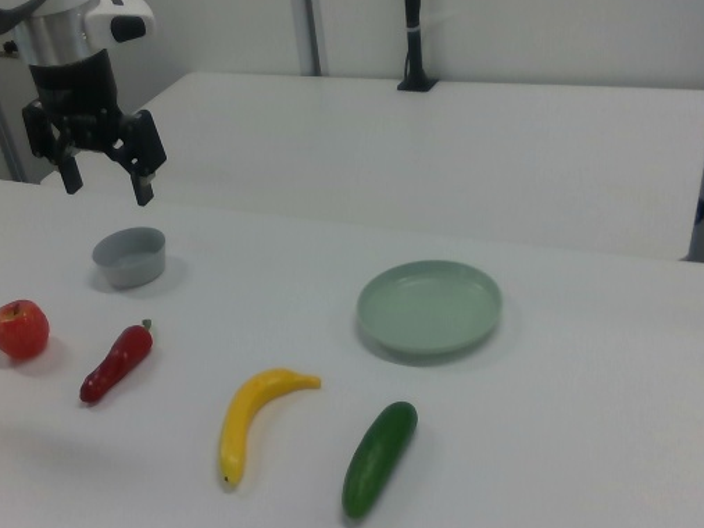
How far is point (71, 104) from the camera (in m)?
0.806
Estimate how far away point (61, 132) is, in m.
0.855
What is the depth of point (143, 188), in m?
0.874
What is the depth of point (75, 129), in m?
0.854
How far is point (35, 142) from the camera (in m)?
0.891
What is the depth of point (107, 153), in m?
0.850
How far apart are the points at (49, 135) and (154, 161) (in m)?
0.138
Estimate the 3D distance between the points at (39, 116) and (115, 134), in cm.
9.5
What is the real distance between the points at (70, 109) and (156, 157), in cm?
9.7
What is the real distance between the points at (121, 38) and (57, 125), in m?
0.129
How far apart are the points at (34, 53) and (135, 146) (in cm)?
12.8
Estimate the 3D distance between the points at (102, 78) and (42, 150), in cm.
13.2
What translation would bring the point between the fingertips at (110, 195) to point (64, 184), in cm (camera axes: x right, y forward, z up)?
-5.0, 0.3, 1.2
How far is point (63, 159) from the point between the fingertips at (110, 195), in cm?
6.2
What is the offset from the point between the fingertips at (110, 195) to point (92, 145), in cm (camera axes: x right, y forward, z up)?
-0.7, -5.2, 4.7
